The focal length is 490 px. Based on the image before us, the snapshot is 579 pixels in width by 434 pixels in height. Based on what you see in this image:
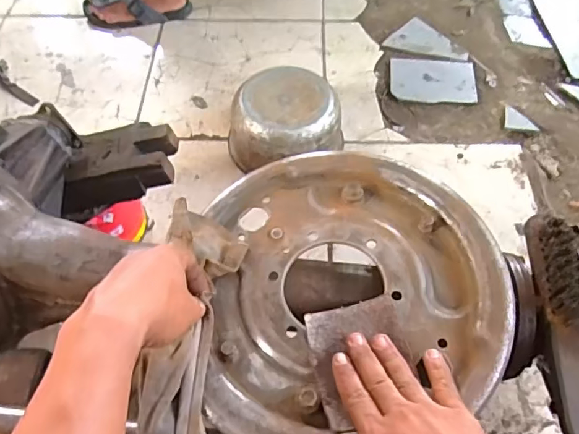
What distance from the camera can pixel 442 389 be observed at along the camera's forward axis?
0.368m

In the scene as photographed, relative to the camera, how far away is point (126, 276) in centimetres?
35.0

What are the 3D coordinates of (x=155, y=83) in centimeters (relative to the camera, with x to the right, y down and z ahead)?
(-30.3, -30.1, 110.5)

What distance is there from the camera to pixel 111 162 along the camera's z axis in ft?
2.389

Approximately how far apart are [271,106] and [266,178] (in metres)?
0.425

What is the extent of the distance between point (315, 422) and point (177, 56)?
38.44 inches

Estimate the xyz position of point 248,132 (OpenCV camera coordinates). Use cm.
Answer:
(-7.4, -15.3, 88.8)

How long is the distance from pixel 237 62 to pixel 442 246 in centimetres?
82.6

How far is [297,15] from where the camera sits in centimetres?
123.0

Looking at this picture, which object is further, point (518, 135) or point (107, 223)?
point (518, 135)

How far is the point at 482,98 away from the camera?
107.2 cm

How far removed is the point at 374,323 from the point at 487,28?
3.377 ft

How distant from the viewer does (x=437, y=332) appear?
0.418m

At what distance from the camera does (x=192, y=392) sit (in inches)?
15.59

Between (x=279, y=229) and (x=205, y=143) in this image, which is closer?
(x=279, y=229)

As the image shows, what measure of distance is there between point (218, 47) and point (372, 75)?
0.372m

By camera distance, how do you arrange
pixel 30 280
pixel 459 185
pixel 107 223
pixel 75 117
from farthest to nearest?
pixel 75 117 > pixel 459 185 > pixel 107 223 > pixel 30 280

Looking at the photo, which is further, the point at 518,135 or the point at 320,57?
the point at 320,57

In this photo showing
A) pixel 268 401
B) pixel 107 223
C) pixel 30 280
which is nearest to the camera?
pixel 268 401

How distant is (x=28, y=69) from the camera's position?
1121 millimetres

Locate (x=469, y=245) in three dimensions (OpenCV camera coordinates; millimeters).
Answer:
(164, 26, 446)

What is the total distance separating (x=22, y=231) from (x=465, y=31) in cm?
109.3

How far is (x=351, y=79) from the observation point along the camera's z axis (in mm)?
1107
